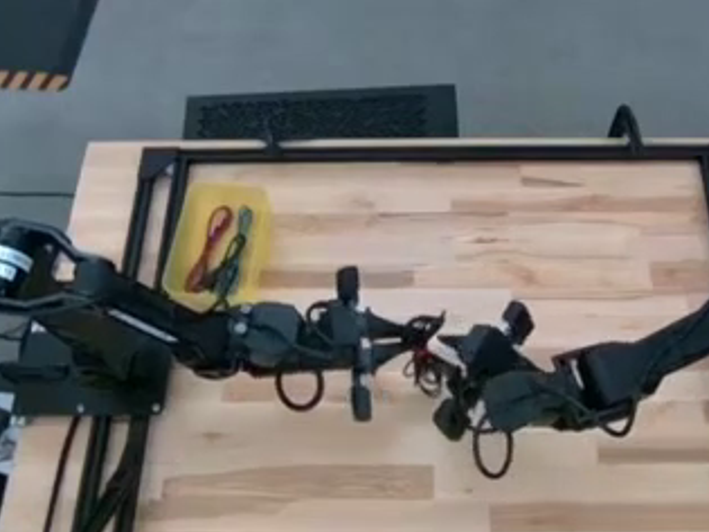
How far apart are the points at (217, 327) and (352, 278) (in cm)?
16.8
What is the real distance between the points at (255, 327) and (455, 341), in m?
0.259
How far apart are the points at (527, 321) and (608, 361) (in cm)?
15.0
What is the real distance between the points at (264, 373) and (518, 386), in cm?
30.9
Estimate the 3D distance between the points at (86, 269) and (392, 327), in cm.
35.0
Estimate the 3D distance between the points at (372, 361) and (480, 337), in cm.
14.0
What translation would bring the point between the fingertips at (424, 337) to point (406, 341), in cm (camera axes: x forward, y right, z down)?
-1.5, -2.2, 0.4
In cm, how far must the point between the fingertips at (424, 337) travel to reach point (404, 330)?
2.9
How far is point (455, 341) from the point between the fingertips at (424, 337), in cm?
4.2
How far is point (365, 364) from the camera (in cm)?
85.4
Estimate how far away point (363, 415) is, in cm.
82.6
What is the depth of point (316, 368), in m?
0.858
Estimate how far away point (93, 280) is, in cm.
69.8
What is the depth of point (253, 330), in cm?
77.2
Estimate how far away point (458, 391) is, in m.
0.859
